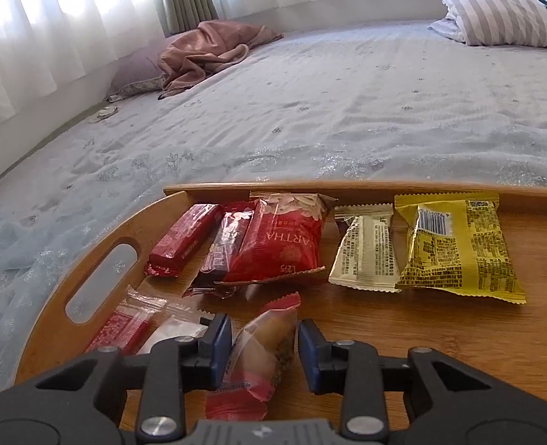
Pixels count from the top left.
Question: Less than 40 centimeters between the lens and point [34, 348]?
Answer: yep

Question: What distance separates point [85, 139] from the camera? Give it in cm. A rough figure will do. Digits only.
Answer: 78

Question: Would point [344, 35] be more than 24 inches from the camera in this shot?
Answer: yep

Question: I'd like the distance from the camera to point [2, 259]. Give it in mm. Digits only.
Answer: 351

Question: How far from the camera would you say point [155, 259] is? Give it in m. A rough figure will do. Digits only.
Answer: 0.25

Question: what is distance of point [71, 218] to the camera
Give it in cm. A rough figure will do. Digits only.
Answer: 34

